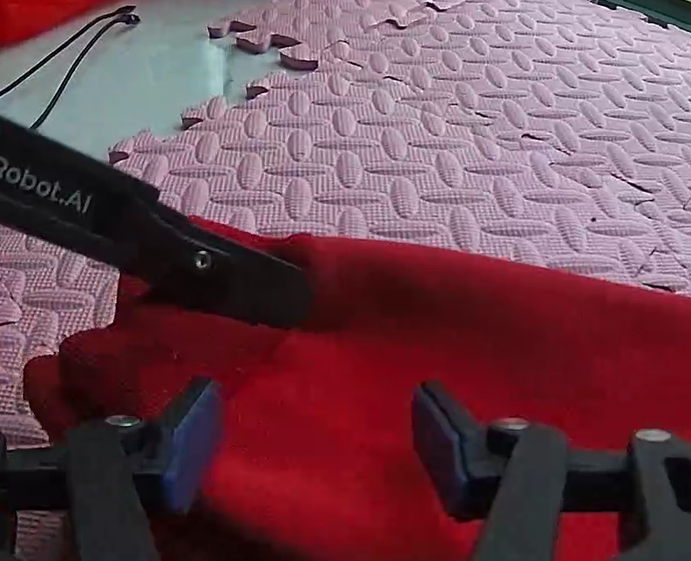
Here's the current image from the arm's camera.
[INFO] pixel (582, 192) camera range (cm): 33.4
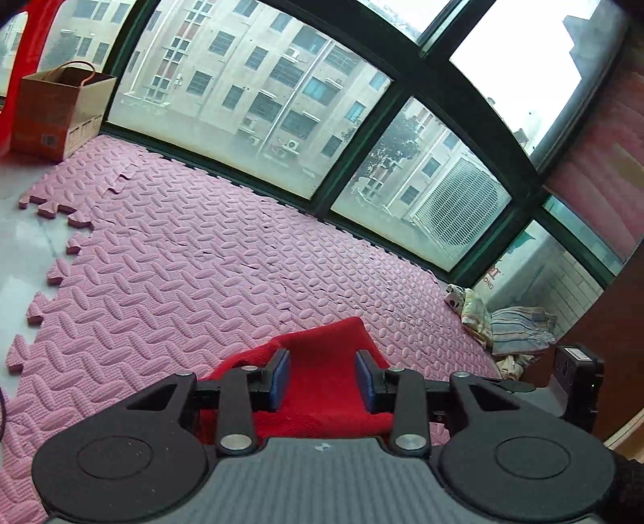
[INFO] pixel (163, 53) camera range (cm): 41.6
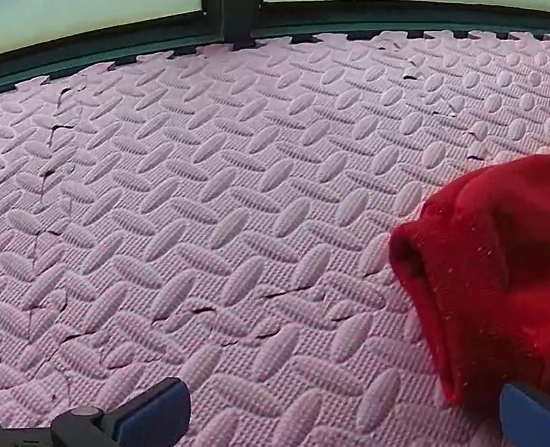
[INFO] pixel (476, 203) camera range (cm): 18.5
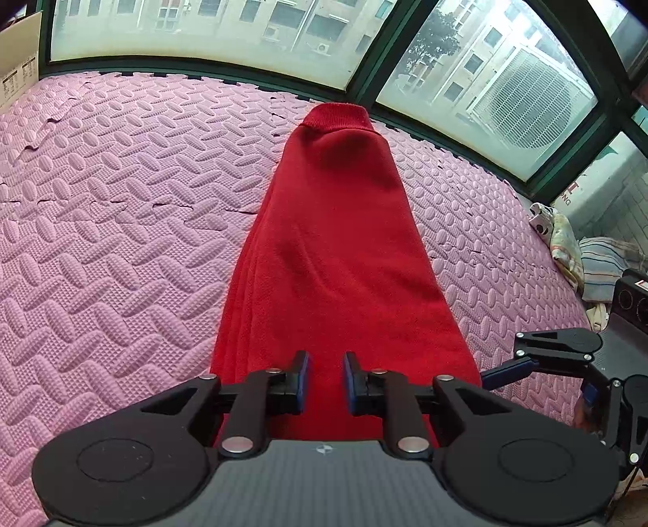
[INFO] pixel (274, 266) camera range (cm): 17.8
